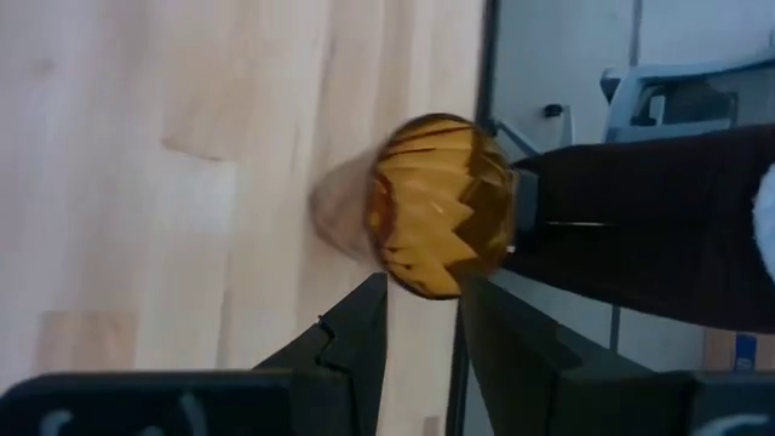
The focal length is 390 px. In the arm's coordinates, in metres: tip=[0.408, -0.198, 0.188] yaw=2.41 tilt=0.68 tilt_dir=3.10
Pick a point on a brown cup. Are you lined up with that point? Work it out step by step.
Brown cup: at (442, 207)
Where the gripper would land if lowered straight down: (264, 265)
Gap right in the picture: about 0.057 m
Gap up in the picture: about 0.031 m
Picture right, in the arm's axes = (cos(yaw), sin(yaw)) = (cos(2.41), sin(2.41)) = (-0.744, 0.668)
Picture up, in the arm's axes = (-sin(yaw), cos(yaw)) = (-0.668, -0.744)
Move = gap right * picture right + gap up * picture up = 0.057 * (-0.744, 0.668) + 0.031 * (-0.668, -0.744) = (-0.063, 0.015) m
New position = tip + move = (0.408, -0.198) + (-0.063, 0.015) = (0.345, -0.183) m
Length of the move = sqrt((-0.063)^2 + 0.015^2) = 0.065 m
Lined up (within 0.02 m)? 0.065 >= 0.02, so no
